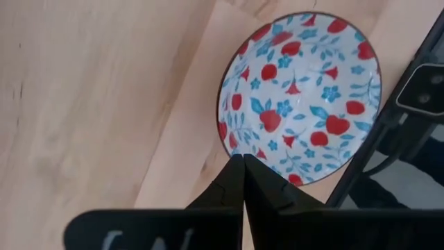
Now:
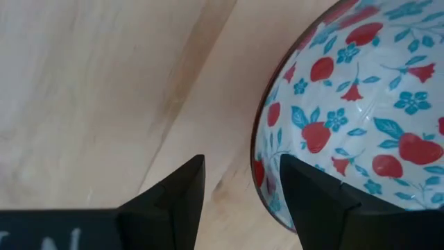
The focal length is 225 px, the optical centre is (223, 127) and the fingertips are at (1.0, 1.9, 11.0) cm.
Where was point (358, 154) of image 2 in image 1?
[301, 132]
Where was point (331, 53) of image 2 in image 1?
[274, 61]
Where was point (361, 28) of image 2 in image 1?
[288, 45]
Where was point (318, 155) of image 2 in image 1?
[272, 134]
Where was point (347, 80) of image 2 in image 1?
[288, 79]
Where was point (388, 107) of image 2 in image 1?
[317, 98]
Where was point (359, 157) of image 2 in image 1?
[301, 134]
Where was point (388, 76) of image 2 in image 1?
[314, 76]
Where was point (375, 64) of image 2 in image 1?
[304, 68]
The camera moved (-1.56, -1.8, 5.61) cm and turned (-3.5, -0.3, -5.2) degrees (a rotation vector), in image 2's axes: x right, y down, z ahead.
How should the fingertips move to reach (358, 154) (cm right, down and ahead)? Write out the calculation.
Same point in image 1: (301, 132)
Lens distortion: small
Corrected for the turn = (301, 132) rotated by (3.5, 0.3, 5.2) degrees = (302, 125)
Shift in x = 302 - 358 = -56 px
Pixels from centre = 302 - 223 = 79 px
Depth = (focal length * move right - pixels from centre * move ahead) / shift = (225 * (-1.56) - 79 * 5.61) / (-56) = (-351 - 443.19) / (-56) = -794.19 / (-56) = 14.2 cm
Right of the camera = (x - centre x) * depth / focal length = (358 - 223) * 14.2 / 225 = 8.5 cm
Down from the camera = (y - centre y) * depth / focal length = (154 - 127) * 14.2 / 225 = 1.7 cm
Offset = (right, down, depth) - fingertips = (8.5, 1.7, 14.2) - (1.0, 1.9, 11.0) = (7.5, -0.2, 3.2) cm
Is that point where the fingertips would close? no
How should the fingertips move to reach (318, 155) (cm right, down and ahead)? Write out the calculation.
Same point in image 1: (272, 134)
Lens distortion: small
Corrected for the turn = (272, 134) rotated by (3.5, 0.3, 5.2) degrees = (273, 125)
Shift in x = 273 - 318 = -45 px
Pixels from centre = 273 - 223 = 50 px
Depth = (focal length * move right - pixels from centre * move ahead) / shift = (225 * (-1.56) - 50 * 5.61) / (-45) = (-351 - 280.5) / (-45) = -631.5 / (-45) = 14.0 cm
Right of the camera = (x - centre x) * depth / focal length = (318 - 223) * 14.0 / 225 = 5.9 cm
Down from the camera = (y - centre y) * depth / focal length = (155 - 127) * 14.0 / 225 = 1.7 cm
Offset = (right, down, depth) - fingertips = (5.9, 1.7, 14.0) - (1.0, 1.9, 11.0) = (4.9, -0.2, 3.0) cm
Is that point where the fingertips would close? no
